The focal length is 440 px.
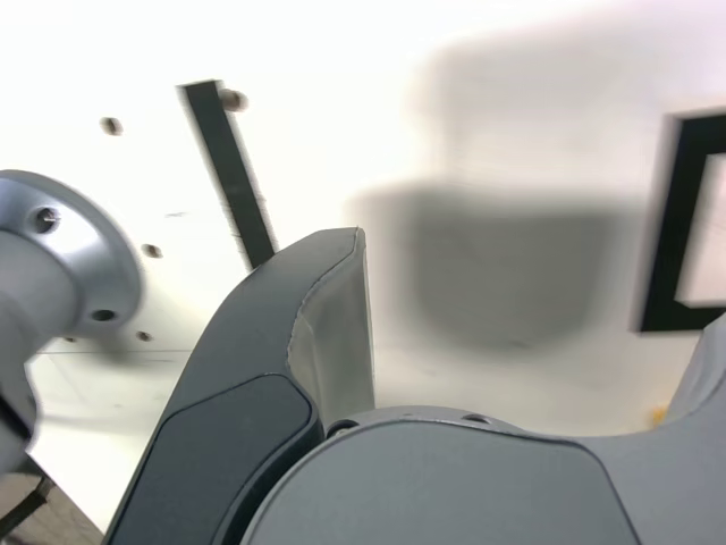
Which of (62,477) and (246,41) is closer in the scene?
(246,41)

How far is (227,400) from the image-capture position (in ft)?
0.243

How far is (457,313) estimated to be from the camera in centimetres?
22.9

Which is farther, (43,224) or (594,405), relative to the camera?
(594,405)

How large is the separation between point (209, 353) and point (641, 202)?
7.12 inches

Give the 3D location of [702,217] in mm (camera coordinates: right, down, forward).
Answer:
(142, -23, 181)

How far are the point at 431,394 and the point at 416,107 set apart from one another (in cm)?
16.6

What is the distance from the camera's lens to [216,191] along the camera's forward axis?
21.2 centimetres

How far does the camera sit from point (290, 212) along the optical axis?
0.212 meters

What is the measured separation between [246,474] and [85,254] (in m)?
0.212

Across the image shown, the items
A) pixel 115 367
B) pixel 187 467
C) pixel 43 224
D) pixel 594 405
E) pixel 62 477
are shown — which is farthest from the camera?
pixel 62 477

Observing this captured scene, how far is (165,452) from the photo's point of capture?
67 millimetres

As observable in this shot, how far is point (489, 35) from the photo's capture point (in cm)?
15.8

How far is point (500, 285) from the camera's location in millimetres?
215

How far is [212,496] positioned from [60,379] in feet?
1.093

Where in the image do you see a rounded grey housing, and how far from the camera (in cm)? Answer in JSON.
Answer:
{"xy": [442, 483], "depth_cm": 5.5}

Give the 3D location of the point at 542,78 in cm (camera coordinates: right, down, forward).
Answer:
(6.8, -7.2, 16.3)

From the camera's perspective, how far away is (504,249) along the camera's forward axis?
0.669 ft
